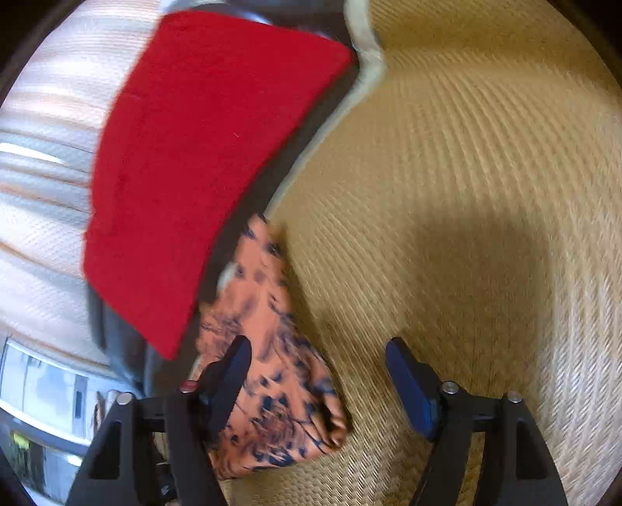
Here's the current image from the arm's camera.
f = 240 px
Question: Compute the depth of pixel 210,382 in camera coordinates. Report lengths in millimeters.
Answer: Pixel 210,382 sits about 75 millimeters away.

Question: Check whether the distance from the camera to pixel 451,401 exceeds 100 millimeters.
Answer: no

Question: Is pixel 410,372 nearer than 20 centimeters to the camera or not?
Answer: yes

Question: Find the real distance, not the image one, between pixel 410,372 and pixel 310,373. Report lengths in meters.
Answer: Just about 0.078 meters.

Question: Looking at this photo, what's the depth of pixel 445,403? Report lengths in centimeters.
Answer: About 6.2 centimeters from the camera.

